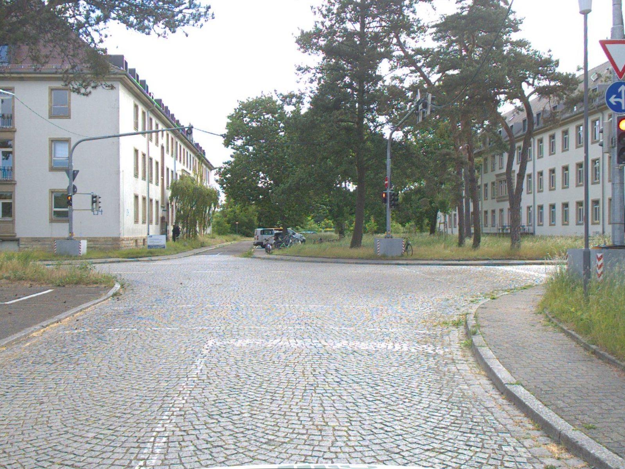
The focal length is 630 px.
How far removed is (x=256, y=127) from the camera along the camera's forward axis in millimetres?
53354

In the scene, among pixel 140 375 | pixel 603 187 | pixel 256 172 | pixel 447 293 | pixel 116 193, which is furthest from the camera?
pixel 603 187

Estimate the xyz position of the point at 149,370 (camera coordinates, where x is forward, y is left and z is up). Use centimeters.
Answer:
(706, 183, -145)

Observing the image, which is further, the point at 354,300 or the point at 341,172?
the point at 341,172

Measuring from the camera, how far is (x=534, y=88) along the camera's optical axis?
3144 cm

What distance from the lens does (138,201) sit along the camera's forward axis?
5024 cm

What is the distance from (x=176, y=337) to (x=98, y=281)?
8.44m

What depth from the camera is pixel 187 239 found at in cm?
5962

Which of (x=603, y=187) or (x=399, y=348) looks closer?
(x=399, y=348)

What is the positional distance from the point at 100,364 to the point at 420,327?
5371 mm

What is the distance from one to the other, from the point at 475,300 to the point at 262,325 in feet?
20.9

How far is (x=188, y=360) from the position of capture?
7.53 m

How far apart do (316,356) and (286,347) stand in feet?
2.31

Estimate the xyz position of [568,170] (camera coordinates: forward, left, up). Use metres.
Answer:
(63.18, -25.36, 6.07)

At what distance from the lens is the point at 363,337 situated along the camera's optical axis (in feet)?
31.1

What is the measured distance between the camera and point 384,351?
8386 mm

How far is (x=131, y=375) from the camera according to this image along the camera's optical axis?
702 centimetres

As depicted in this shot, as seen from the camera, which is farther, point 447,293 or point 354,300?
point 447,293

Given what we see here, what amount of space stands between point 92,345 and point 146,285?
31.5ft

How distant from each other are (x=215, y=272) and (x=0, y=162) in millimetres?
31084

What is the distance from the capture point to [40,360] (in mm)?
7872

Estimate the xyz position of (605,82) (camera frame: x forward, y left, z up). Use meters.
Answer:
(14.88, -6.81, 3.38)

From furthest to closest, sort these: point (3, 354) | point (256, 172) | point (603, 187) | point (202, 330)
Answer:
point (603, 187), point (256, 172), point (202, 330), point (3, 354)
